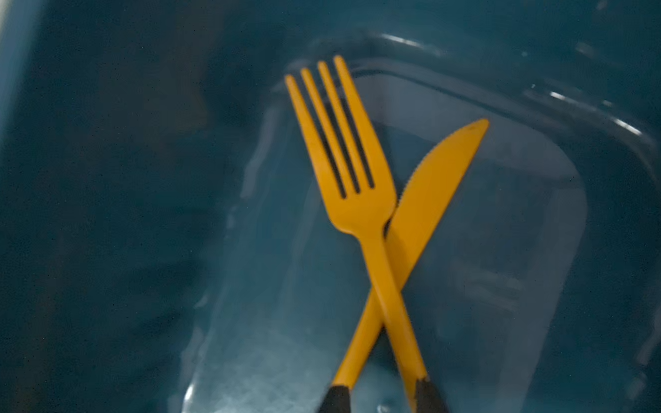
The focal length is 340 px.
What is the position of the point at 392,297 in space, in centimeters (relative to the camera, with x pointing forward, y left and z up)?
(10.1, -1.9, -2.6)

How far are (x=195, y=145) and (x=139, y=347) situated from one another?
0.172 ft

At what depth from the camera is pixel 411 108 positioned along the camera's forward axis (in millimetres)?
102

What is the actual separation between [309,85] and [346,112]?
0.53 inches

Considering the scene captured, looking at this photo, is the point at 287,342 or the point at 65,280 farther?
the point at 287,342

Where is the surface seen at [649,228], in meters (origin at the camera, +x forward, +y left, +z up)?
(0.088, -0.095, -0.006)

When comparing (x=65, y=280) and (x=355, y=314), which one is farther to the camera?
(x=355, y=314)

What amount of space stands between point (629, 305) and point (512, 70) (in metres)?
0.075

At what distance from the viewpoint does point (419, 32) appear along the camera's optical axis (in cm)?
9.5

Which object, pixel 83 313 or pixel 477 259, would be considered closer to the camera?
pixel 83 313

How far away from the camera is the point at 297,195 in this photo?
4.34 inches

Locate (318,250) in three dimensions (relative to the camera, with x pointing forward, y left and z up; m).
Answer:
(0.110, 0.003, -0.013)

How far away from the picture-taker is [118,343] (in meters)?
0.090

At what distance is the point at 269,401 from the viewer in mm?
114

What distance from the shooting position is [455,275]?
0.334 ft

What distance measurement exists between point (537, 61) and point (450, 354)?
0.086m

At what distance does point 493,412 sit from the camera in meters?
0.100

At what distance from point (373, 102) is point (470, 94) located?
0.030m

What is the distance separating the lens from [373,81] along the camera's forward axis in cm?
10.4

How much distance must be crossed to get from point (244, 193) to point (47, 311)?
0.052 m

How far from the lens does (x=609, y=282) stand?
92mm
